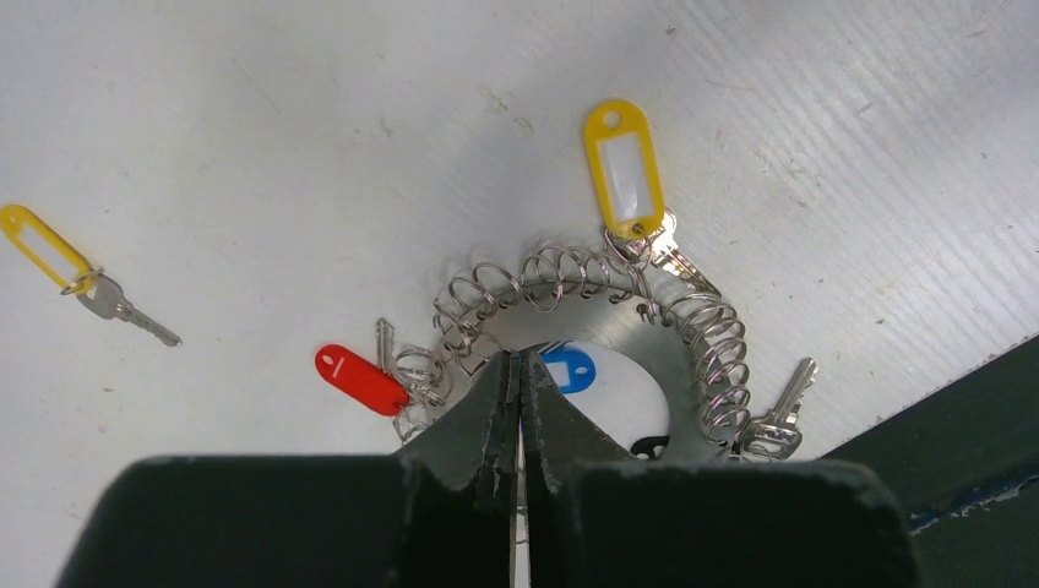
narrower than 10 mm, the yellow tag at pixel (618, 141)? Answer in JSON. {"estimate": false}
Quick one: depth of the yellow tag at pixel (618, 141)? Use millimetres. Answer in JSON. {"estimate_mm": 182}
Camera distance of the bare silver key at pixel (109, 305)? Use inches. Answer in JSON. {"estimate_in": 10.2}
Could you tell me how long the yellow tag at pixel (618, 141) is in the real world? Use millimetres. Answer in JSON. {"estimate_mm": 48}
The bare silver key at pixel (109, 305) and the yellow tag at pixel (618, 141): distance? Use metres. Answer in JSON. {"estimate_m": 0.255}
